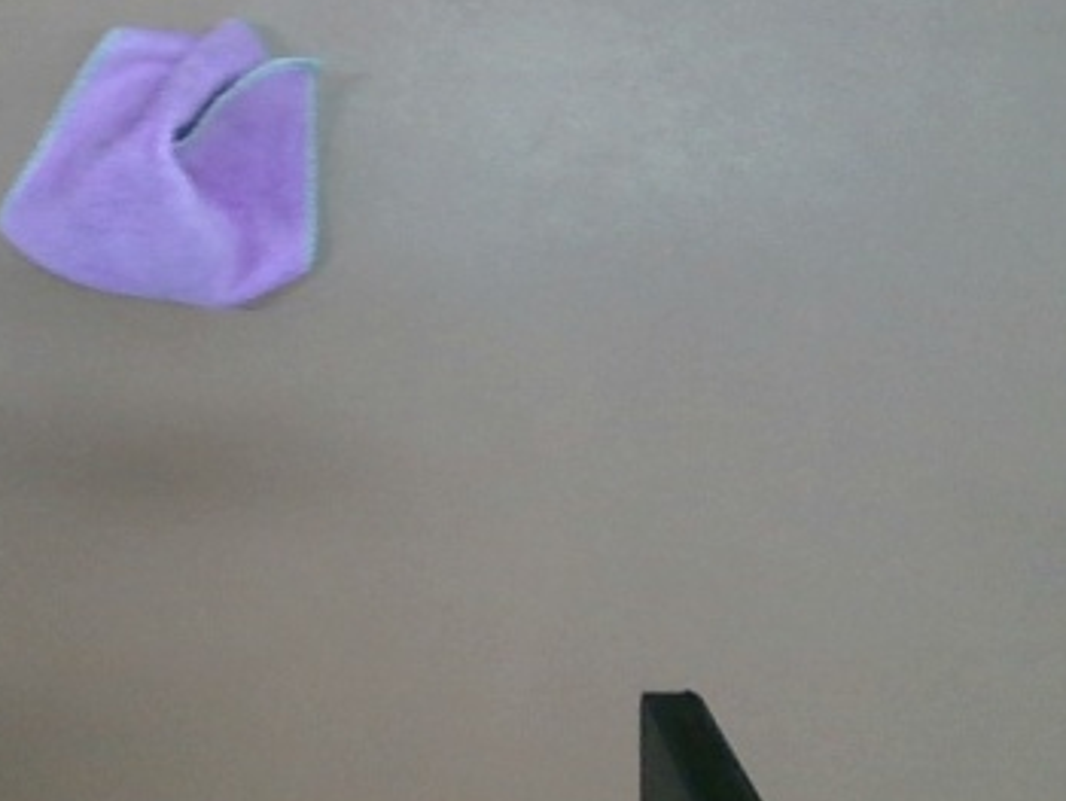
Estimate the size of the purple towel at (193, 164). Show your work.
Real span ≈ 13.7 cm
Endpoints: (28, 164), (312, 164)
Span in the image = 312 − 28 = 284 px
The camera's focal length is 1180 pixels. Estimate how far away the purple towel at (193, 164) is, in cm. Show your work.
Distance = focal length × real span ÷ span in the image = 1180 × 13.7 ÷ 284 = 56.9 cm
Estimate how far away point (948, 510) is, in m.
0.60
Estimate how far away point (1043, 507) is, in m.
0.60
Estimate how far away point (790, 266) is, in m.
0.59
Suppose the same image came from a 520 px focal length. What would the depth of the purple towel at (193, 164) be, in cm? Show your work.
Distance = focal length × real span ÷ span in the image = 520 × 13.7 ÷ 284 = 25.1 cm
